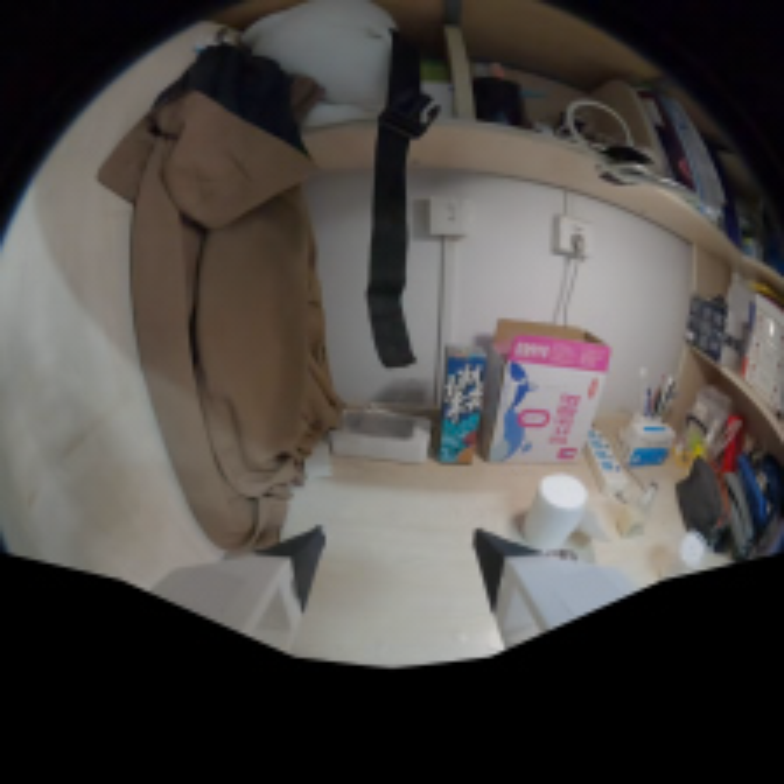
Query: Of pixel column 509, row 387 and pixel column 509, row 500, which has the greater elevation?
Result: Of pixel column 509, row 387 and pixel column 509, row 500, pixel column 509, row 387 is higher.
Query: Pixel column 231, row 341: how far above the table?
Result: Relative to the table, the height of pixel column 231, row 341 is 320 millimeters.
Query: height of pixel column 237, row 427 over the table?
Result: Relative to the table, the height of pixel column 237, row 427 is 202 millimeters.
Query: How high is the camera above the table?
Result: The lens's height over the table is 410 millimeters.
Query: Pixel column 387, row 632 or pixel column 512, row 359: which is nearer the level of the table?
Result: The one that's lower is pixel column 387, row 632.
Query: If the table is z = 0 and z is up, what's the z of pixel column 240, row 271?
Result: Pixel column 240, row 271 is 401 millimeters above the table.
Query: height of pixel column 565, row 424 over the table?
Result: Pixel column 565, row 424 is 106 millimeters above the table.
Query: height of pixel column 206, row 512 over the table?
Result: Pixel column 206, row 512 is 122 millimeters above the table.
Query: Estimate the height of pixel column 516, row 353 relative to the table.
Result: Pixel column 516, row 353 is 246 millimeters above the table.
